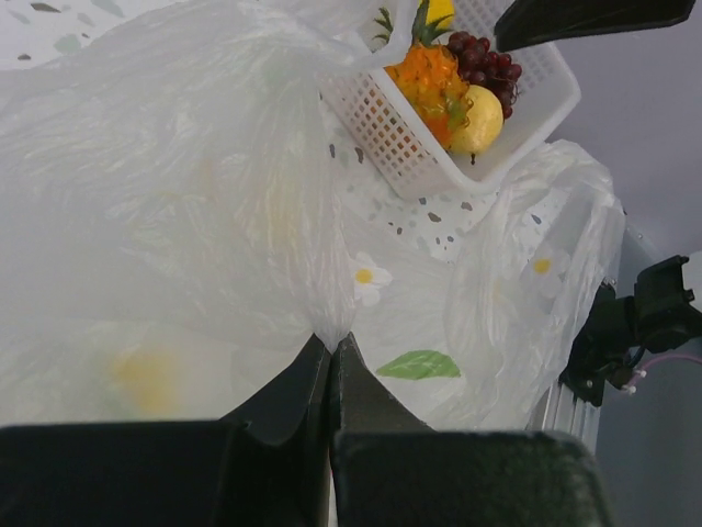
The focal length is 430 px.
Question: The point at x=324, y=352 or the point at x=489, y=93: which one is farther away from the camera?
1: the point at x=489, y=93
2: the point at x=324, y=352
Answer: 1

Question: Need the closer of the point at x=8, y=372 and the point at x=227, y=388 to the camera.
1: the point at x=8, y=372
2: the point at x=227, y=388
Answer: 1

Question: Which is the far one, the point at x=249, y=273 or the point at x=26, y=448?
1: the point at x=26, y=448
2: the point at x=249, y=273
Answer: 2

